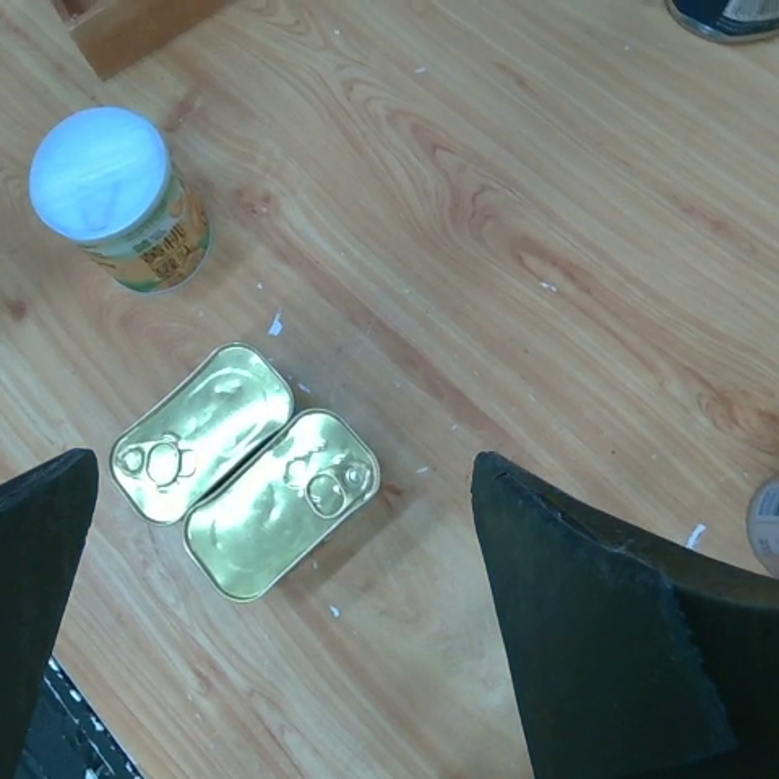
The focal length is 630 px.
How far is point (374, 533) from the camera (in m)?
0.347
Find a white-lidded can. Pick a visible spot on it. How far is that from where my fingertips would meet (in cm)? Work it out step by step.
Where the fingertips would meet: pixel (281, 468), depth ≈ 14.9 cm
White-lidded can: pixel (106, 185), depth ≈ 32.1 cm
Forward = object depth - fingertip depth = 32.1 - 14.9 = 17.2 cm
Right of the fingertips ≈ -9.7 cm
Down from the fingertips ≈ -12.1 cm
Total distance = √(forward² + right² + down²) = √(17.2² + (-9.7)² + (-12.1)²) = 23.2 cm
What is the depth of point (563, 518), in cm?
10.1
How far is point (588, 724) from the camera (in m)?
0.088
